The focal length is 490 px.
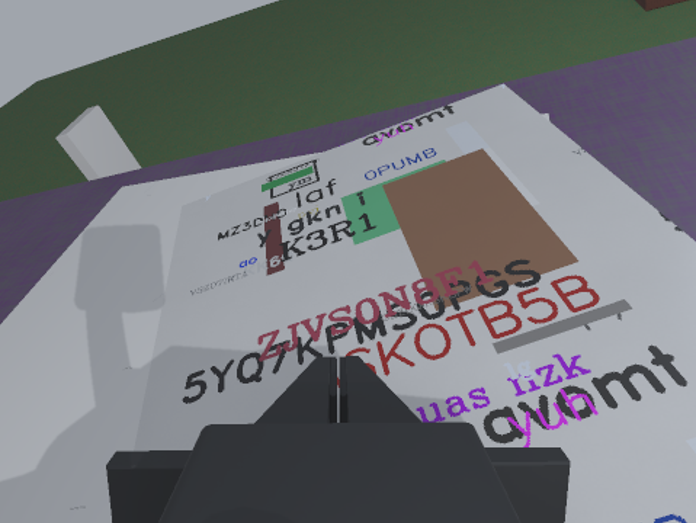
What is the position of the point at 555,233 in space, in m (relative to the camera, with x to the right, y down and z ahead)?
(0.081, -0.011, 0.192)

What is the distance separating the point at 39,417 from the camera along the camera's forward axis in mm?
209

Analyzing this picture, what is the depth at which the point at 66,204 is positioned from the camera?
1.212 feet

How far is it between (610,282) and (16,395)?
0.824 feet

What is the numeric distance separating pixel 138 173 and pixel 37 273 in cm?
10.5

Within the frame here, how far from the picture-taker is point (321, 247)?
0.231 metres

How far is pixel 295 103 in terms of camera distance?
96.34 inches

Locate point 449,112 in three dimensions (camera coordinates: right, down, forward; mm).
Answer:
(60, -88, 285)

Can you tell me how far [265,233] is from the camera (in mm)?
255

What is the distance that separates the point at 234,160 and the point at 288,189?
73 mm

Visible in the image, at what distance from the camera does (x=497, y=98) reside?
0.280m

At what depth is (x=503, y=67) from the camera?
202.3cm

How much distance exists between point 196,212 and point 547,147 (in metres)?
0.197

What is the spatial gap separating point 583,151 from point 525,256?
0.229ft

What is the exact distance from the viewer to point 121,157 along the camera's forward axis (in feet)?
6.750

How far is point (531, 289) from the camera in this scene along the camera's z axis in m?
0.176

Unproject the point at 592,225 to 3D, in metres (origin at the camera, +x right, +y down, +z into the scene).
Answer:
(0.093, -0.014, 0.189)
